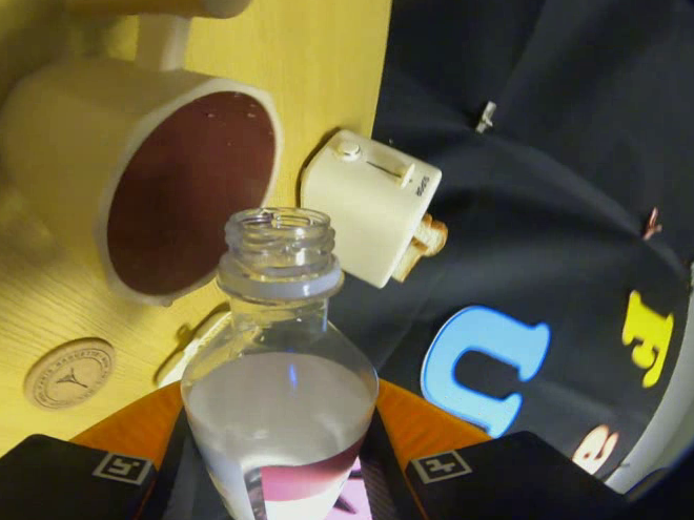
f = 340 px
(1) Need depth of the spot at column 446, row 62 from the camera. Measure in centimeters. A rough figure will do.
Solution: roughly 82 centimeters
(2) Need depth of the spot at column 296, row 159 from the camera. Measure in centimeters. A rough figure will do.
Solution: roughly 41 centimeters
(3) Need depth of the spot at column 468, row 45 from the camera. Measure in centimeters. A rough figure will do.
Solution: roughly 74 centimeters
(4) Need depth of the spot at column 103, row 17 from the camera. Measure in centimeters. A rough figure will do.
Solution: roughly 9 centimeters
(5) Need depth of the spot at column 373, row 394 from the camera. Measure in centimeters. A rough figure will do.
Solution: roughly 10 centimeters
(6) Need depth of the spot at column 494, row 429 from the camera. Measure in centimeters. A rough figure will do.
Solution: roughly 63 centimeters
